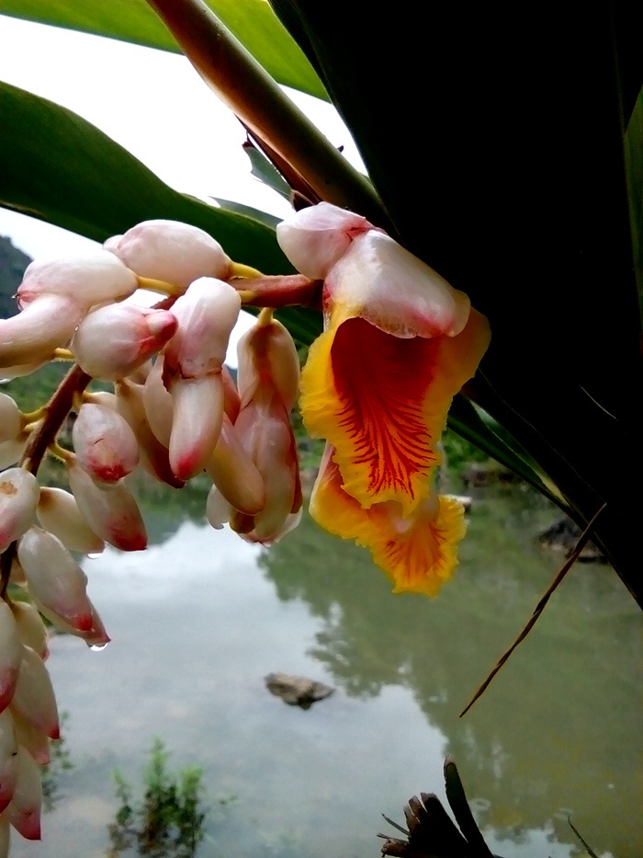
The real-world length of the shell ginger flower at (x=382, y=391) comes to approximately 7.5 cm.
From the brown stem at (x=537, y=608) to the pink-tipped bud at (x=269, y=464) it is 10.6 cm.
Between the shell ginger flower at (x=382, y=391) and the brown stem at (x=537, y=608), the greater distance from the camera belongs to the brown stem.
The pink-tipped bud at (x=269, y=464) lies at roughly 20.7 cm from the camera.
